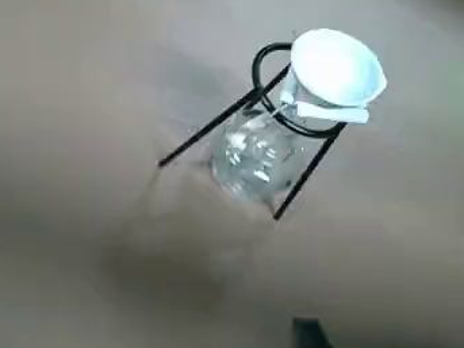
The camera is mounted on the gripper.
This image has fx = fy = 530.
Estimate the camera's range to the alcohol lamp at column 256, row 157.
45.7 centimeters.

For alignment with the clay triangle at column 330, row 113, is a left correction of the hand required? (Y/N)
N.

Need the left-right offset of the tripod at column 309, row 171 wrt the fingertips.
For the tripod at column 309, row 171: 11.6 centimeters right.

what correction lines the end effector up with the alcohol lamp at column 256, row 157? horizontal and vertical
Slide 7.9 centimeters right and 1.0 centimeters up.

How far to the left or right of where the gripper is pointing is the crucible at column 338, row 67?
For the crucible at column 338, row 67: 12.1 centimeters right.

on the wrist cam picture how far up or down is the tripod at column 309, row 171 from where the fingers aim
0.4 centimeters up.

